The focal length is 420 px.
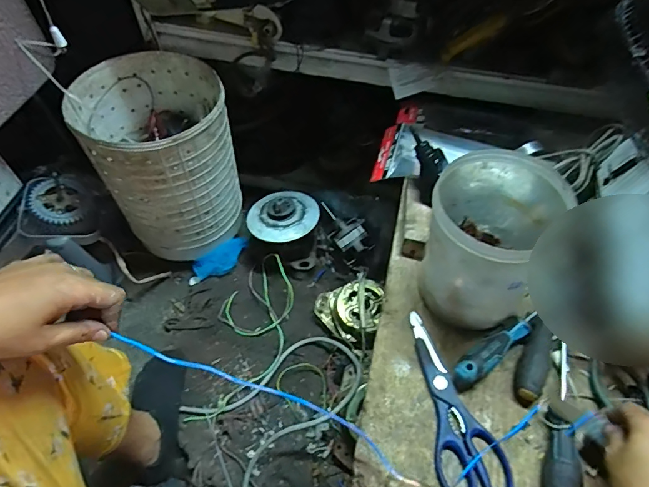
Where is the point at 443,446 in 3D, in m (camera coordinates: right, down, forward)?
(0.124, 0.213, 0.447)

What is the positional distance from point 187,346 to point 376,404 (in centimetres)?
48.7

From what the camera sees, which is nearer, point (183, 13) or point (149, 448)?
point (149, 448)

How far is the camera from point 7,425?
1.154 feet

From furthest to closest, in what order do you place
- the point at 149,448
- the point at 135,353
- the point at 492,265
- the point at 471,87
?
the point at 135,353 > the point at 471,87 > the point at 149,448 > the point at 492,265

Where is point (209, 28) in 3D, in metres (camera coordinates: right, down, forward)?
(-0.213, -0.398, 0.773)

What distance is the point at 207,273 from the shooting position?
3.008ft

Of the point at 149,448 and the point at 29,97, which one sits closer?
the point at 149,448

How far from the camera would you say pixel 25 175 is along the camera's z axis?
2.986ft

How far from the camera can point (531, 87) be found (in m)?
0.686

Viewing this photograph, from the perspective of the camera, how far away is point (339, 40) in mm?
726

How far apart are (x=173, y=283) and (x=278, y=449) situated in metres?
0.427

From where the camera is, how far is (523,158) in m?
0.450

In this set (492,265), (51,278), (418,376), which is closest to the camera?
(51,278)

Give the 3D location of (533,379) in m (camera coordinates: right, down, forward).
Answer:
(0.230, 0.150, 0.469)

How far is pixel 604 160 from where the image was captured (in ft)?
1.924

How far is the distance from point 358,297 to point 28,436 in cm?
55.4

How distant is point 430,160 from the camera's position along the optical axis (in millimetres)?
593

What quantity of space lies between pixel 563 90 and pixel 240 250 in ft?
2.248

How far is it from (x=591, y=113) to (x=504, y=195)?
0.288 m

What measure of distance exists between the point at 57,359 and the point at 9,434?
7.7 cm

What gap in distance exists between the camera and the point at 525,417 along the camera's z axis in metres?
0.471
